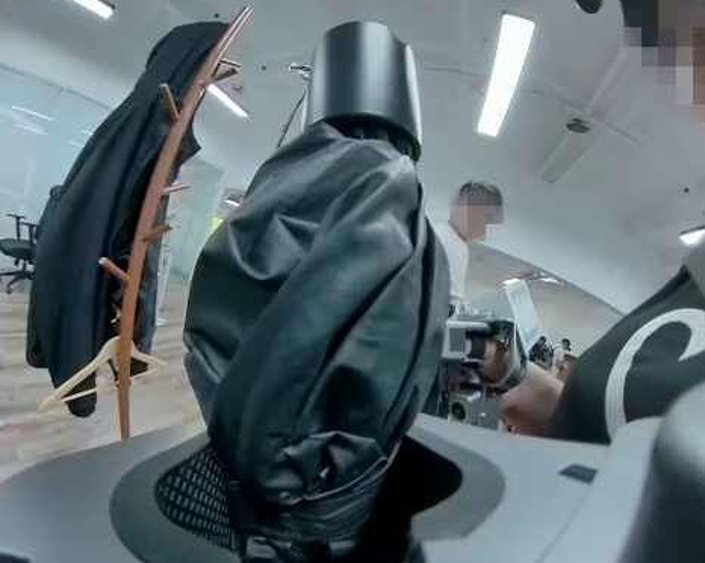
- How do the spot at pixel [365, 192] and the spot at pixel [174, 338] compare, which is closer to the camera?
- The spot at pixel [365, 192]
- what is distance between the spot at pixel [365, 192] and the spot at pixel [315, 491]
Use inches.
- 4 inches
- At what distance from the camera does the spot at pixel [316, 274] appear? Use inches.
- 3 inches
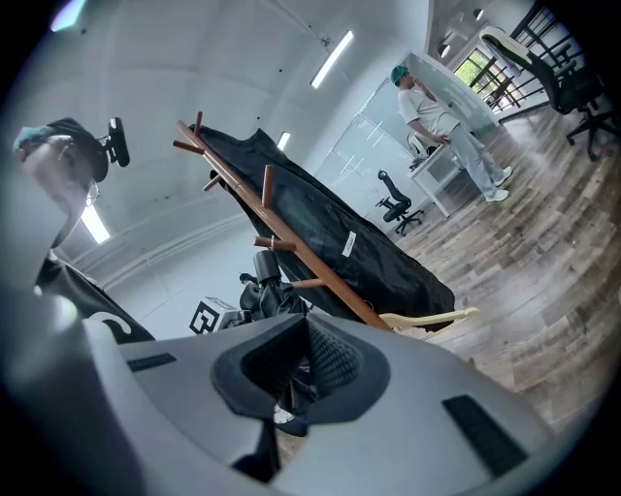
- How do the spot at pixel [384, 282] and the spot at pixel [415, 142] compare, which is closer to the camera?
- The spot at pixel [384, 282]
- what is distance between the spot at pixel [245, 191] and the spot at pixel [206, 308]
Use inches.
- 11 inches
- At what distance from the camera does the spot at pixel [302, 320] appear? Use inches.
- 4 inches
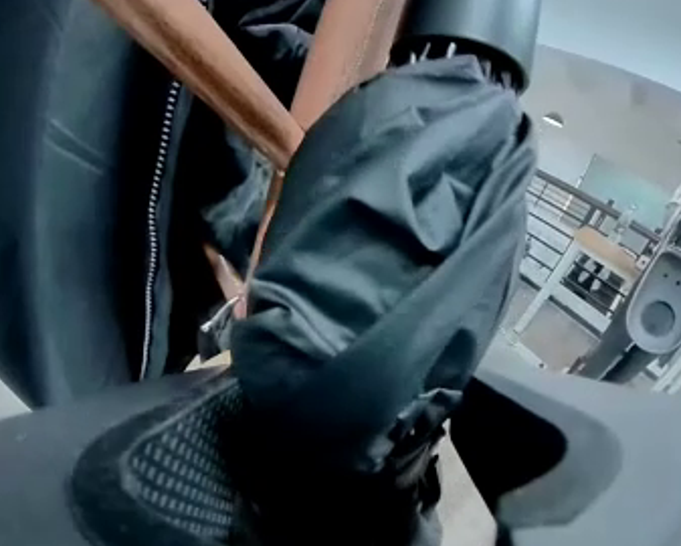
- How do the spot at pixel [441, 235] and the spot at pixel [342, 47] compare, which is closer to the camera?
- The spot at pixel [441, 235]
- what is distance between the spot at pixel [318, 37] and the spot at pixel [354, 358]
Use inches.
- 4 inches
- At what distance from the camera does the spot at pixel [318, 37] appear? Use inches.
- 4 inches
